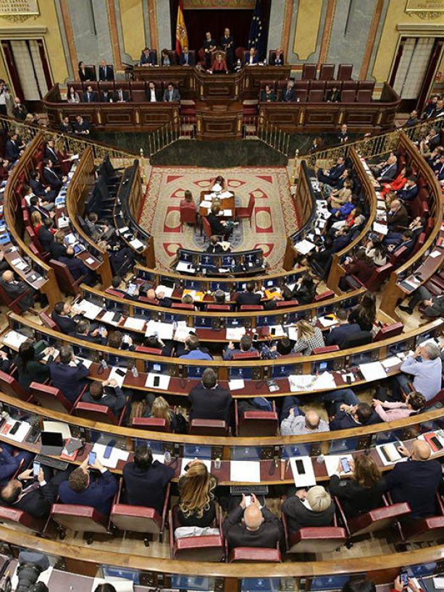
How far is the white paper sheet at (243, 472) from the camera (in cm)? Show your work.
Edges: (229, 472), (260, 472)
Real size ≈ 32.8 cm
Size in pixels = 260 − 229 = 31 px
Focal length ≈ 430 px
Distance = focal length × real size / size in pixels = 430 × 32.8 / 31 = 455.0 cm
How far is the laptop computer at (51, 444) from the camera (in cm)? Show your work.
Edges: (40, 443), (65, 443)
Real size ≈ 27.0 cm
Size in pixels = 65 − 40 = 25 px
Distance = focal length × real size / size in pixels = 430 × 27.0 / 25 = 464.4 cm
